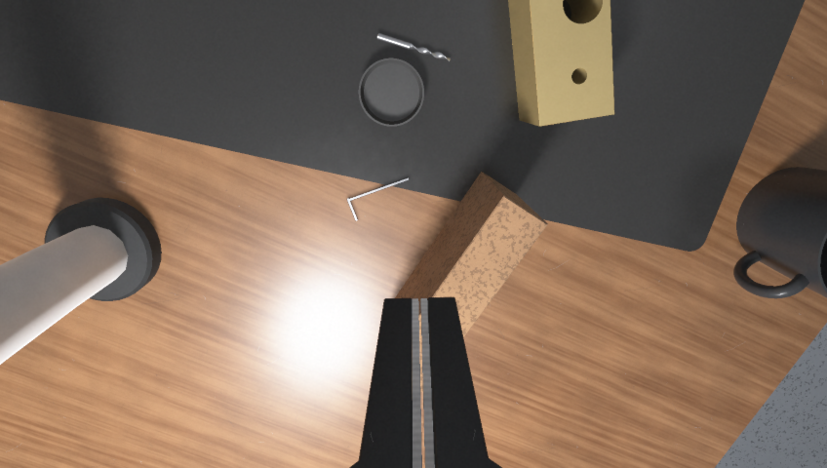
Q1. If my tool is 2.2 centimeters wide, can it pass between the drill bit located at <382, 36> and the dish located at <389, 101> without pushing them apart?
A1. No

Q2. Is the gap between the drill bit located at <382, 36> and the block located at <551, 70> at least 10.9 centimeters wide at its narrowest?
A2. No

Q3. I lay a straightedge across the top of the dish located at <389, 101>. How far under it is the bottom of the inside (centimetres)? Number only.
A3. 0.9

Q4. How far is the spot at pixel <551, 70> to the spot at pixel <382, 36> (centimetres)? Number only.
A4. 13.6

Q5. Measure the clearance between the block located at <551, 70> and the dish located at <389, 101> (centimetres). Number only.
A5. 7.6

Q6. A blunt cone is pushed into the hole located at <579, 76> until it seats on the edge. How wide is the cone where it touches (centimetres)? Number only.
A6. 1.1

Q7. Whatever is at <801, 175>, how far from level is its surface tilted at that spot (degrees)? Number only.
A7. 88

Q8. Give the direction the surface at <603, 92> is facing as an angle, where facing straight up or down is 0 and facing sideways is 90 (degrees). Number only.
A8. 0

